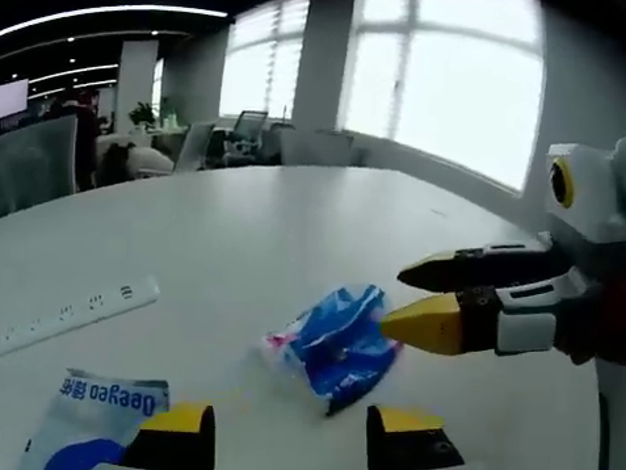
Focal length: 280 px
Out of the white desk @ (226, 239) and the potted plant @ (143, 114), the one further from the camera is the potted plant.
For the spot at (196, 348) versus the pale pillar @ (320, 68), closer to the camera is the spot at (196, 348).
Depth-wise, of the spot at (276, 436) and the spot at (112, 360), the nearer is the spot at (276, 436).
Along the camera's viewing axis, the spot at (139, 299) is 27 cm out.
